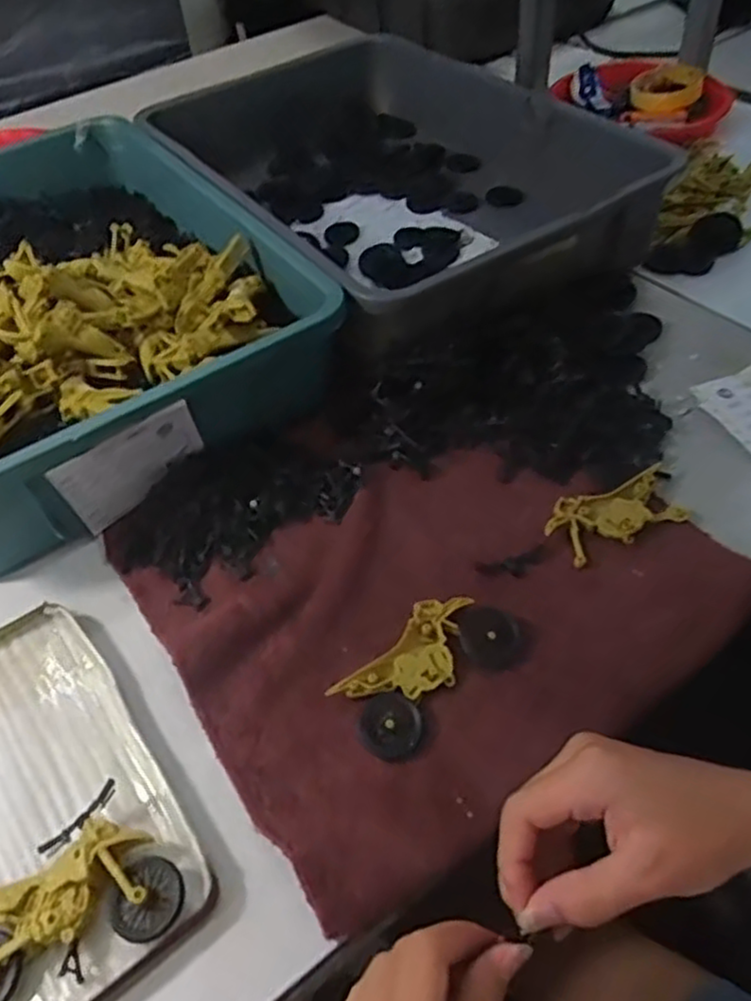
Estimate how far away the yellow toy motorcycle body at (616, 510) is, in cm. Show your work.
Endpoints: (544, 532), (668, 476)
Real size ≈ 9.7 cm
Size in the image = √((668 - 544)² + (532 - 476)²) = 136 px
Focal length ≈ 740 px
Depth = focal length · real size / size in the image = 740 · 9.7 / 136 = 52.8 cm
